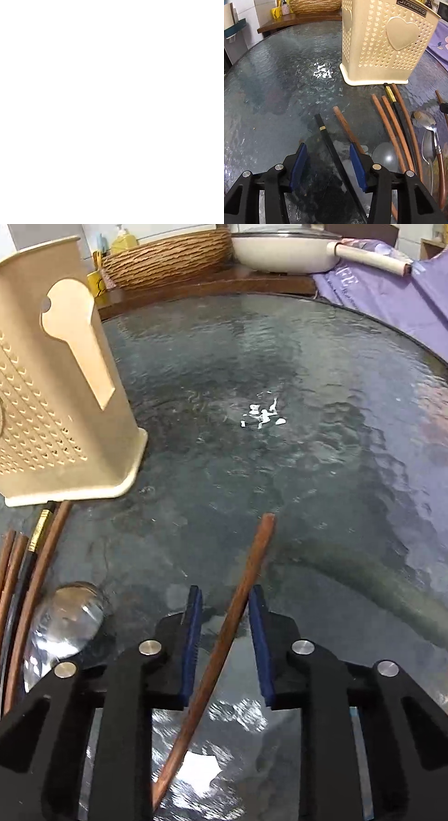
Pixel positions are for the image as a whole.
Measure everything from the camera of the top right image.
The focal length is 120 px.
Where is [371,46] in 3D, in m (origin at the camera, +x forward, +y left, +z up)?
(0.125, -0.046, 0.083)

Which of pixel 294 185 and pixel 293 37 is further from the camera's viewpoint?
pixel 293 37

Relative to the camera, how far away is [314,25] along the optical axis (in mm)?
387

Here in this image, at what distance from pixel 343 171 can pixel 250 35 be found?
0.990 m

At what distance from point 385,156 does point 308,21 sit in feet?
2.515

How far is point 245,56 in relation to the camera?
0.837ft

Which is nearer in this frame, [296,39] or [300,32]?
[296,39]

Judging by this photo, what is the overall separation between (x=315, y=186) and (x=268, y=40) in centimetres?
45.5

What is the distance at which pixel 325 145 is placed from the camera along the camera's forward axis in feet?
0.431

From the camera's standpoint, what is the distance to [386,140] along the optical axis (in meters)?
0.136

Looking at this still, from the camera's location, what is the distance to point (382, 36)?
11.2cm

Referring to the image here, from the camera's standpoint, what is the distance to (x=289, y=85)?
0.181 metres

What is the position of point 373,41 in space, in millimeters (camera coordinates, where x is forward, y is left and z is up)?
(119, -47, 86)

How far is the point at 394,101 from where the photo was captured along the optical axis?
0.531 feet

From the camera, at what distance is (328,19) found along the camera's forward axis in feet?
1.763

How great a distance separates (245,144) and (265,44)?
1.139 ft

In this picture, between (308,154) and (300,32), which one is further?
(300,32)
